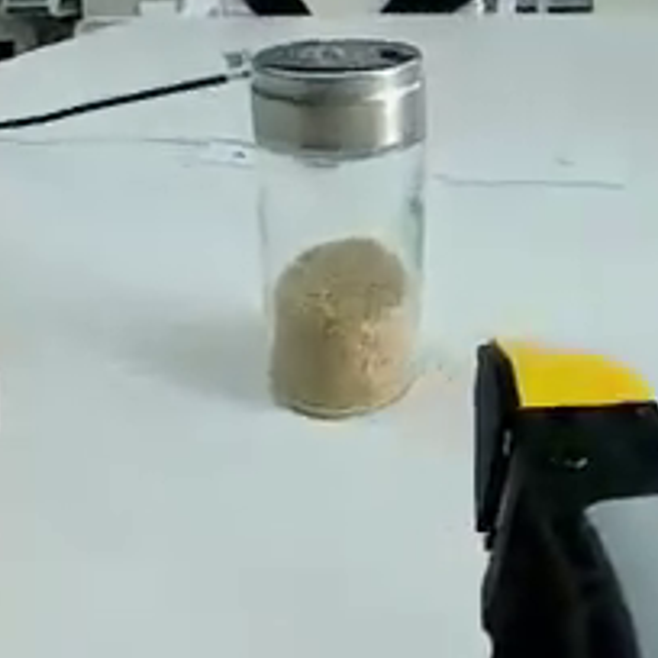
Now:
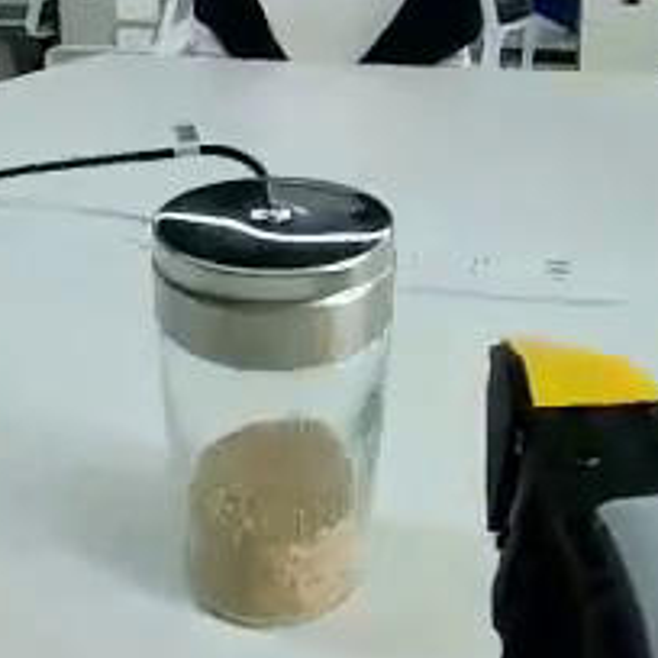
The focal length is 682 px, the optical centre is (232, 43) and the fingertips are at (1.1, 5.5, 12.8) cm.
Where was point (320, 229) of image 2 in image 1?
[373, 56]
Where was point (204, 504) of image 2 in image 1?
[288, 301]
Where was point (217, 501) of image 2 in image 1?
[300, 290]
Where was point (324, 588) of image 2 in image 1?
[391, 372]
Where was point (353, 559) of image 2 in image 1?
[412, 351]
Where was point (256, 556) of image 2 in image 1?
[334, 338]
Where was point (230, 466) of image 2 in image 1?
[309, 276]
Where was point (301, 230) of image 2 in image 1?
[354, 61]
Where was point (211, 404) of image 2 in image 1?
[296, 196]
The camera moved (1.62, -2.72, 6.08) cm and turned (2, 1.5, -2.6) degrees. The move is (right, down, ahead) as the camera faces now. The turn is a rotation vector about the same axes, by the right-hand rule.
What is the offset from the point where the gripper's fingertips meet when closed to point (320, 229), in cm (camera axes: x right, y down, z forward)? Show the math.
Match in image 1: (373, 56)
Lens distortion: small
With the camera's turn undone = (373, 56) rotated by (-2, -1.5, 2.6) degrees = (353, 86)
Shift in y = 86 - 229 = -143 px
Pixels from centre = 86 - 43 = 43 px
Depth = (focal length * move down - pixels from centre * move ahead) / shift = (682 * (-2.72) - 43 * 6.08) / (-143) = (-1855.04 - 261.44) / (-143) = -2116.48 / (-143) = 14.8 cm
Right of the camera ~ 2.0 cm
Down from the camera ~ 4.2 cm
From the fingertips = (right, down, depth) - fingertips = (2.0, 4.2, 14.8) - (1.1, 5.5, 12.8) = (0.9, -1.3, 2.0) cm
Is that point where the fingertips would close? no
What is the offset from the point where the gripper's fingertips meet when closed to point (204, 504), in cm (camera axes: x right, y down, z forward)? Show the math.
Match in image 1: (288, 301)
Lens distortion: too large to triangulate
Estimated depth ~ 14.3 cm
Right of the camera ~ -0.7 cm
Down from the camera ~ 11.6 cm
From the fingertips = (right, down, depth) - fingertips = (-0.7, 11.6, 14.3) - (1.1, 5.5, 12.8) = (-1.8, 6.1, 1.5) cm
Is that point where the fingertips would close? no
